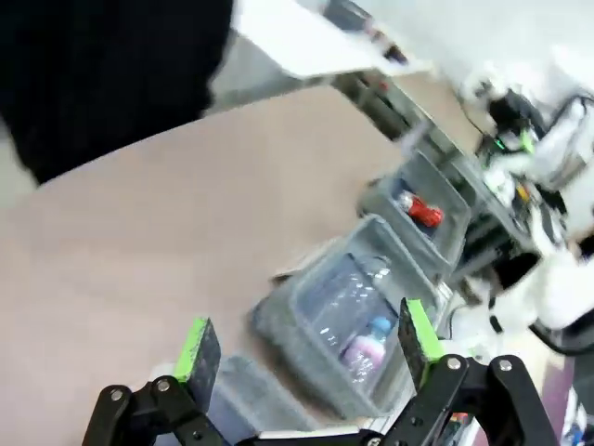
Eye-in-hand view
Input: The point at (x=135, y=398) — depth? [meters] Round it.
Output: 0.1
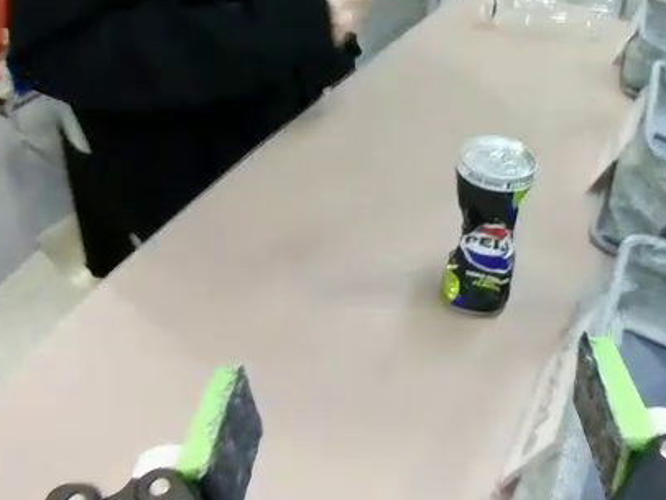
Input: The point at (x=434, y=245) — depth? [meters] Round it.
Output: 0.5
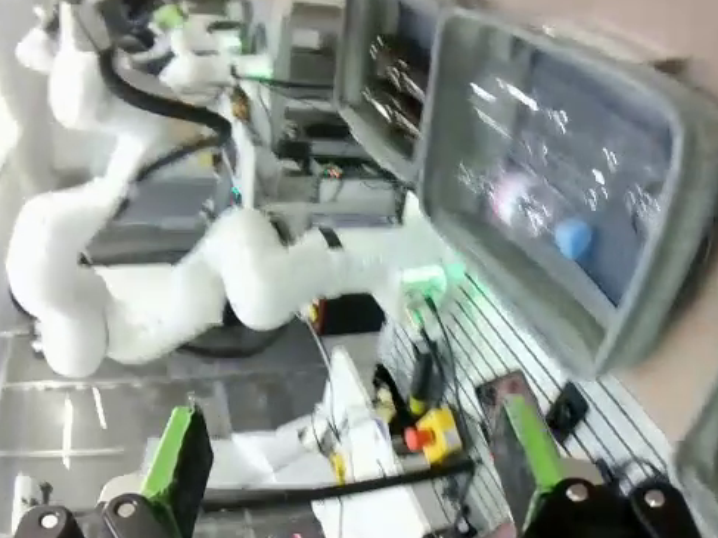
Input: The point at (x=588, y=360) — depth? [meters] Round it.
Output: 0.4
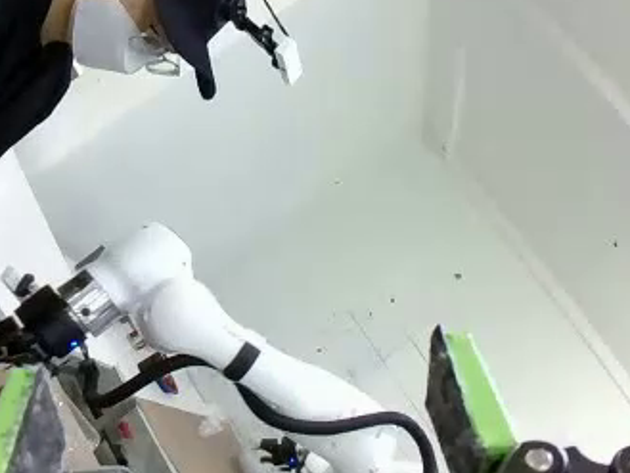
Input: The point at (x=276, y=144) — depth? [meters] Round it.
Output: 3.2
